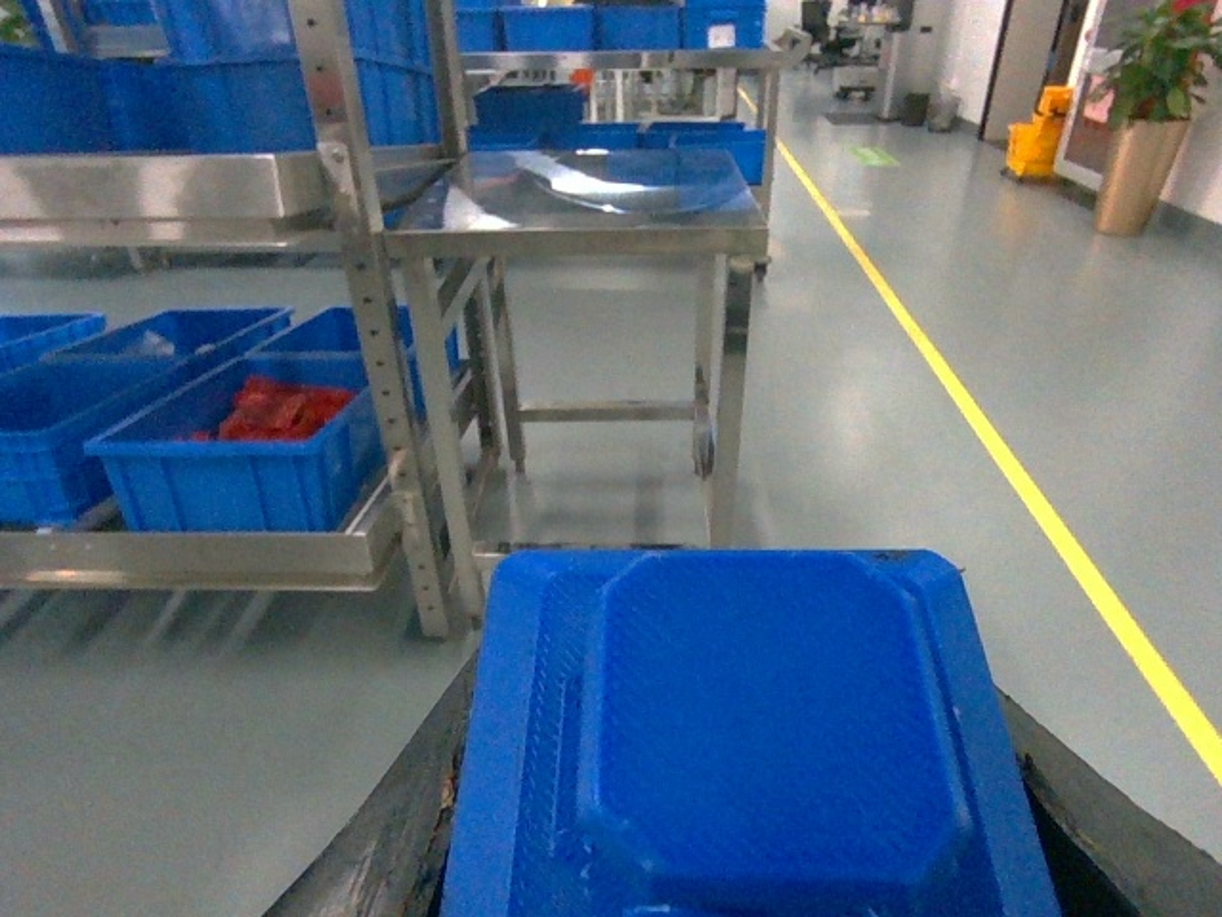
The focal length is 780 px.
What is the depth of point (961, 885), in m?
0.061
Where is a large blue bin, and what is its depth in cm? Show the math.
Location: (718, 734)
Opposite edges: (470, 734), (1007, 734)
Size in pixels = 1007 - 470 = 537 px
Actual size ≈ 4.7 cm
Depth = focal length · actual size / size in pixels = 780 · 4.7 / 537 = 6.8 cm
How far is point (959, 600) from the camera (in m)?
0.074
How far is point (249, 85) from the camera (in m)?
1.331
